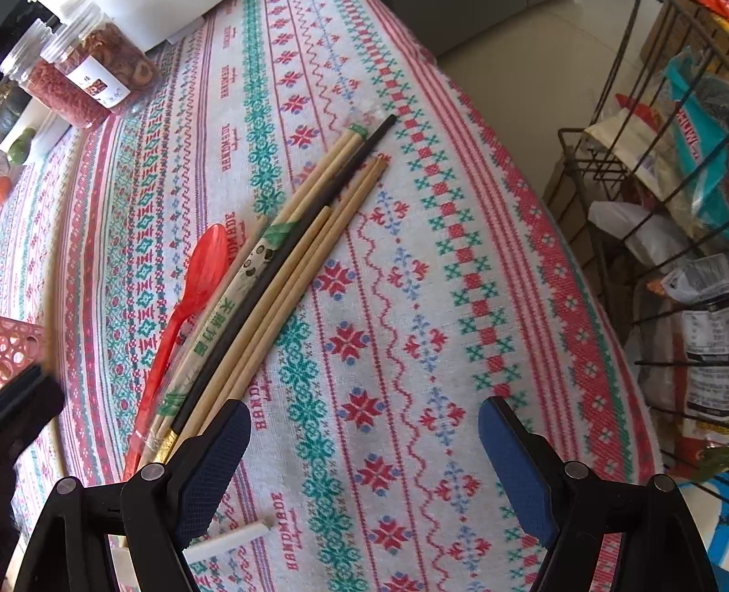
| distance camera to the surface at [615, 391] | 4.5 inches. |
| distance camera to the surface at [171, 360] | 6.2 inches. |
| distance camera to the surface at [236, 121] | 7.1 inches. |
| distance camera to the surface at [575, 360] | 4.6 inches. |
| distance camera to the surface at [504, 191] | 5.4 inches. |
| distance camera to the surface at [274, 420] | 5.5 inches. |
